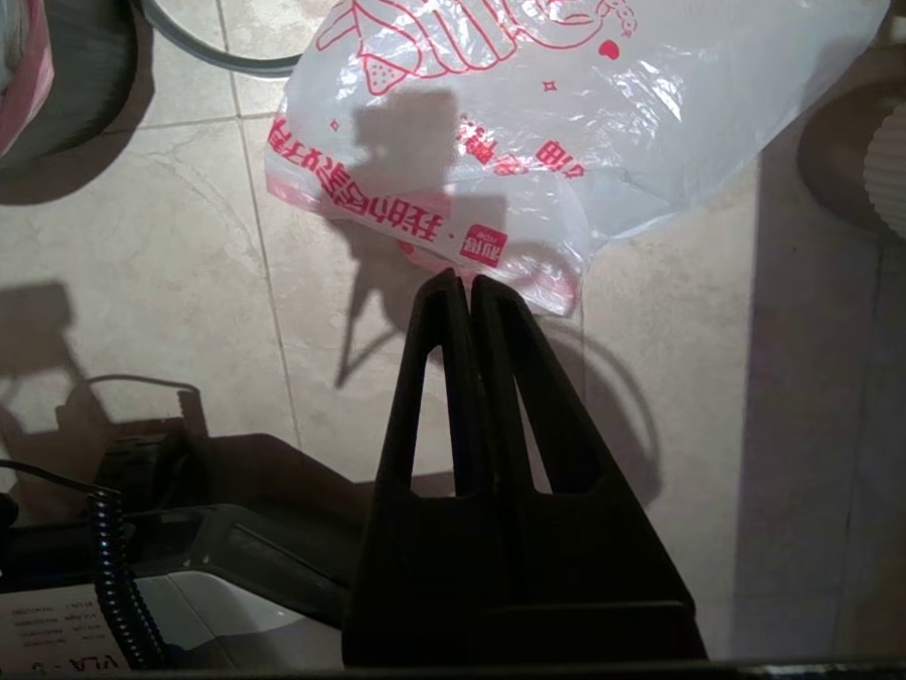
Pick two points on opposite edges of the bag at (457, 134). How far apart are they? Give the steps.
Physical span ≈ 40.7 cm
Opposite edges: (270, 134), (775, 134)
Apparent span = 775 - 270 = 505 px
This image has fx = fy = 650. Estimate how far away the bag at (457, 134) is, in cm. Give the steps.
Depth = focal length * physical span / apparent span = 650 * 40.7 / 505 = 52.4 cm
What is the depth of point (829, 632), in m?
0.80
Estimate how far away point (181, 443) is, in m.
0.65
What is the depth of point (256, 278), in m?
0.64
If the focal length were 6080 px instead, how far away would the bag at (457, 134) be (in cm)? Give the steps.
Depth = focal length * physical span / apparent span = 6080 * 40.7 / 505 = 490.0 cm
